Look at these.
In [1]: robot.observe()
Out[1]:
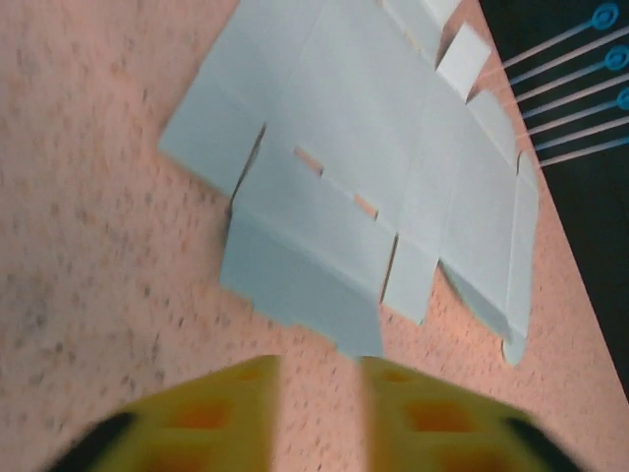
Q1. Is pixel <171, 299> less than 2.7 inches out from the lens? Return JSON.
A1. {"answer": false}

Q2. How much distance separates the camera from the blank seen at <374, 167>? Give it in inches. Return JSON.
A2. {"answer_in": 8.9}

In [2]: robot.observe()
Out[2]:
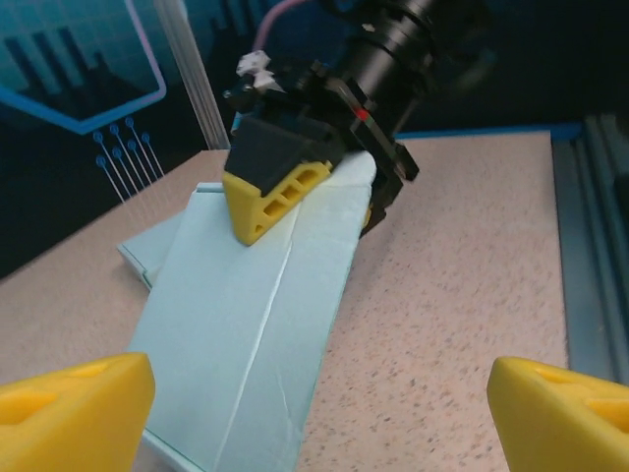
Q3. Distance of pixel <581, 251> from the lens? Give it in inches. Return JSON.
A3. {"answer_in": 13.9}

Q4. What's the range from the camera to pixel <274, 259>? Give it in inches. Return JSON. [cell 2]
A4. {"answer_in": 7.7}

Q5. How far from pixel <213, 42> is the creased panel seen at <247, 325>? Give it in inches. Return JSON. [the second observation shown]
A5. {"answer_in": 30.3}

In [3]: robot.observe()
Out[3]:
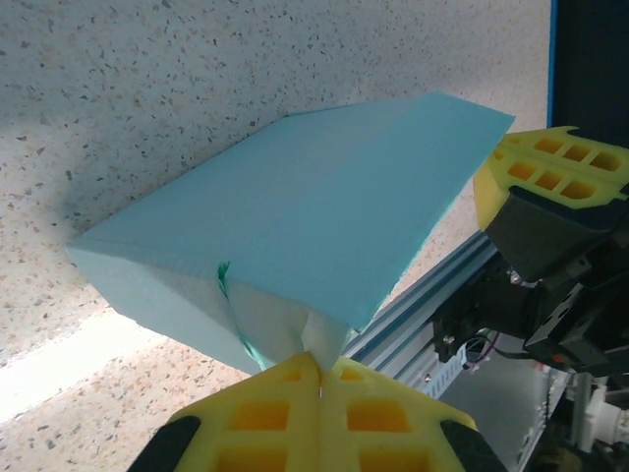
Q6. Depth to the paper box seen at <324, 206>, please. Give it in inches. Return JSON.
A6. {"answer_in": 4.7}

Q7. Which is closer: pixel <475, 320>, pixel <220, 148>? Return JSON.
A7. {"answer": "pixel <220, 148>"}

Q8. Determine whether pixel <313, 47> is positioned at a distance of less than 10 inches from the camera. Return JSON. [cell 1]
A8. {"answer": true}

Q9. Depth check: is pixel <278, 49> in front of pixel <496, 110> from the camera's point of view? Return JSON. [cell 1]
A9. {"answer": true}

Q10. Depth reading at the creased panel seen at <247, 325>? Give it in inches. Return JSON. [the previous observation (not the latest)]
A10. {"answer_in": 7.4}

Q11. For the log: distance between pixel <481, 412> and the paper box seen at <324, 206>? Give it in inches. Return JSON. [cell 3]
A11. {"answer_in": 24.5}

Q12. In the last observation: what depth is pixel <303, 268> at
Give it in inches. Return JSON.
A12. {"answer_in": 3.8}

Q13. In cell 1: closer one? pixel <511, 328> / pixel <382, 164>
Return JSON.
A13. {"answer": "pixel <382, 164>"}

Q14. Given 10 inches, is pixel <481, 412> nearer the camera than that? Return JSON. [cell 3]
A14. {"answer": false}

